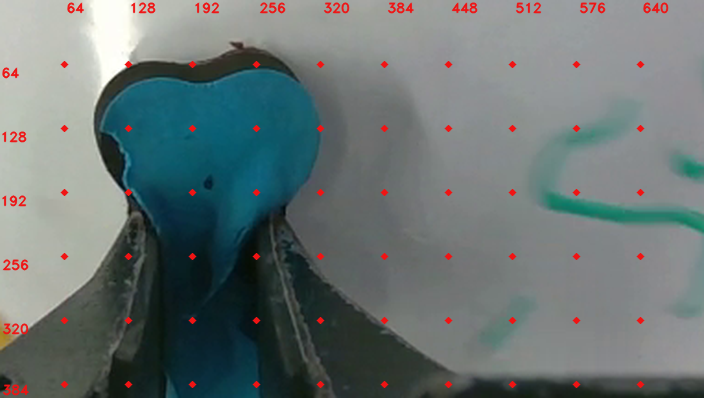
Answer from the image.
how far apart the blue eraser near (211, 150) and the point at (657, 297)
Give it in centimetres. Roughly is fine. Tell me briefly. It's about 10 cm.
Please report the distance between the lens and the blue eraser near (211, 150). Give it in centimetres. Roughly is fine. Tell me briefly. That's 13 cm.
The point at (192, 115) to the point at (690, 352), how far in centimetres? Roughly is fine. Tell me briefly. approx 12 cm
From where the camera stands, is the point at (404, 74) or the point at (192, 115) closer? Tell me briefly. Going with the point at (192, 115).
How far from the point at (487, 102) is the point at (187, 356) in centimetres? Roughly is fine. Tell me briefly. It comes to 7 cm.
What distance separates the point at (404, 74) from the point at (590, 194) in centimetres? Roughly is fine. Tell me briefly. Around 4 cm, point to point.
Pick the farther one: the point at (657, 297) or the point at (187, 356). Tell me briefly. That's the point at (657, 297).
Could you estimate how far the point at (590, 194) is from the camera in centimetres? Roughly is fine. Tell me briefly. It's about 16 cm away.
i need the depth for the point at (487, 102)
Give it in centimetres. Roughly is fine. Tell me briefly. About 15 cm from the camera.
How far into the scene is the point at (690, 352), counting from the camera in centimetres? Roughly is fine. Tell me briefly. I'd say 18 cm.
